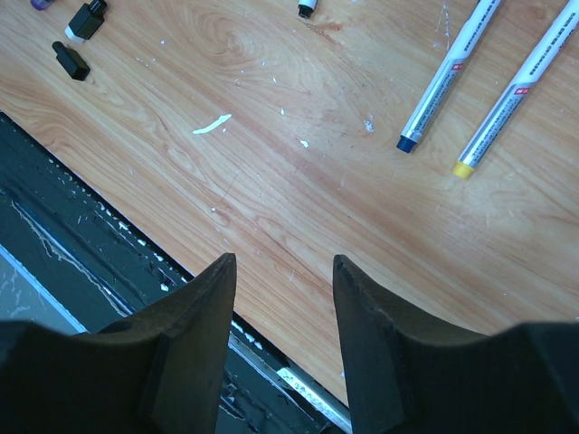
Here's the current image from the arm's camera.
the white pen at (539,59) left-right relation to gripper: right
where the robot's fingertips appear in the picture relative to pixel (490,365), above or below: above
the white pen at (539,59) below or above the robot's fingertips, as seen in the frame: above
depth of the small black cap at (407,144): 20.2 centimeters
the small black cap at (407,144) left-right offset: right 7.6 centimeters
